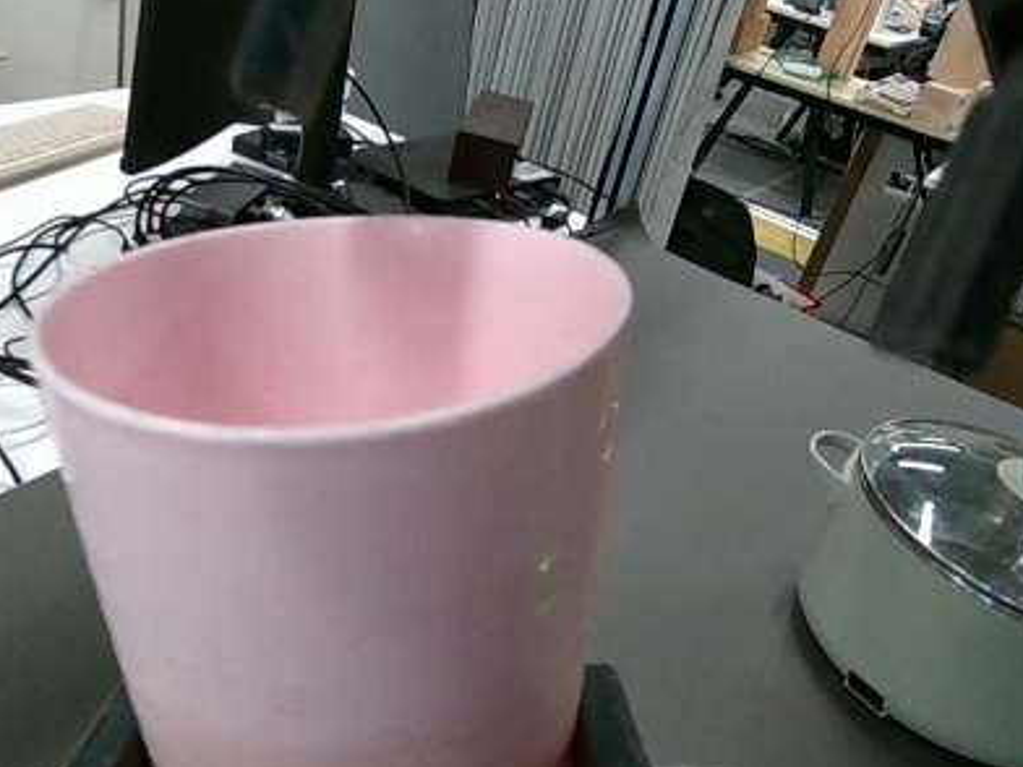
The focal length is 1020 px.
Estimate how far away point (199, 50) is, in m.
0.91
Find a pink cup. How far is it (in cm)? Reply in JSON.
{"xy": [335, 431], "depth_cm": 8.4}
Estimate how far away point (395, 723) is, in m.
0.10
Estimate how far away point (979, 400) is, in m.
1.17
